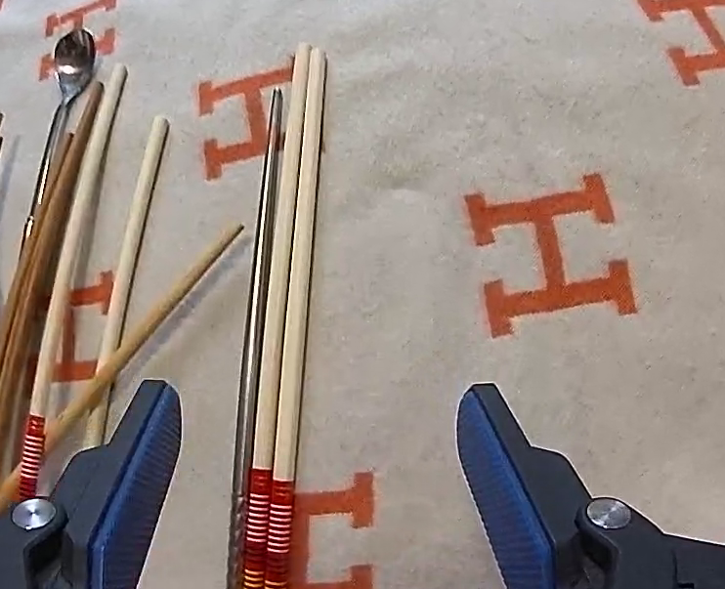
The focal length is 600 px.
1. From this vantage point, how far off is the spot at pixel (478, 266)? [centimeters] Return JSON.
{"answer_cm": 18.0}
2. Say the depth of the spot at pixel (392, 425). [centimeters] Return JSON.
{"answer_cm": 17.5}
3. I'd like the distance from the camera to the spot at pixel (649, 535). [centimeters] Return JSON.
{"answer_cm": 7.3}
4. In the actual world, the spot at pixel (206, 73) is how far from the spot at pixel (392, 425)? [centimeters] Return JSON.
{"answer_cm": 15.2}
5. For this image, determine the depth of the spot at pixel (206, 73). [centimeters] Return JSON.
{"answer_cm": 22.1}
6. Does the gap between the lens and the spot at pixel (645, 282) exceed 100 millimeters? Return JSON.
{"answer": true}
